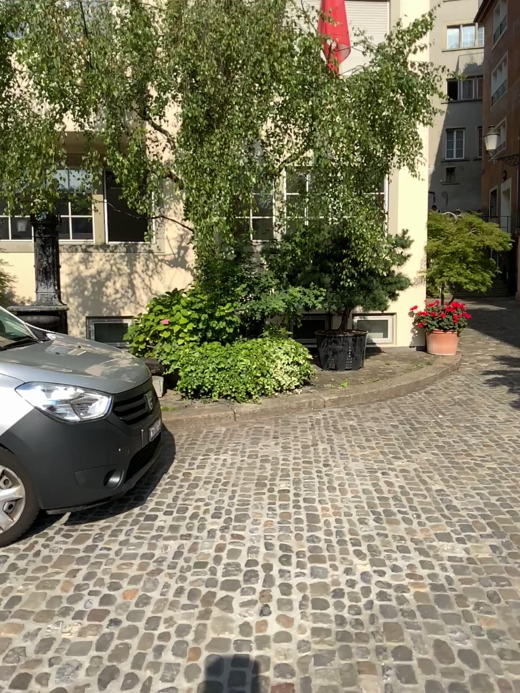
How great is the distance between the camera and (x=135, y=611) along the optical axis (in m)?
2.56

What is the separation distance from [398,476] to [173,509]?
1.60 meters

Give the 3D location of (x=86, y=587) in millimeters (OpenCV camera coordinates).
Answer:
(-835, 1164, 2756)

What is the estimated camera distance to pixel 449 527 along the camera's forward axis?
3326 mm

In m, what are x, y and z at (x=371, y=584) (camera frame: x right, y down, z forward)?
(0.53, 1.15, 2.75)

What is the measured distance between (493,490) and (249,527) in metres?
1.69

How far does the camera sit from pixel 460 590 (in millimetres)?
2717

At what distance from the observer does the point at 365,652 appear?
229 cm

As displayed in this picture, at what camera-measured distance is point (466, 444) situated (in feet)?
15.8

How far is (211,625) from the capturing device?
96.7 inches

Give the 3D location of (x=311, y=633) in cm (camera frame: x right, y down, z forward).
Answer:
(21, 120, 240)

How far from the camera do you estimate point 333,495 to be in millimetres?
3828

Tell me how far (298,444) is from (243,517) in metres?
1.52

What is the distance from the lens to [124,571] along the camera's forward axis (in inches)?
114

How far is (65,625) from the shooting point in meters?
2.47
